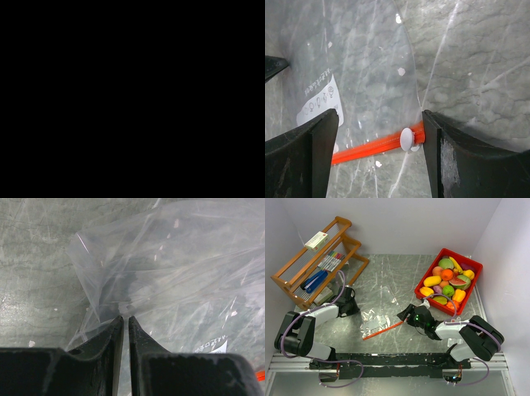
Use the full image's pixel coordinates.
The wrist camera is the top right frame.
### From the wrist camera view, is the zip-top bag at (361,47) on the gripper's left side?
Yes.

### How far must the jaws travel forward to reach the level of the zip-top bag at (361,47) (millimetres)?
Around 78 millimetres.

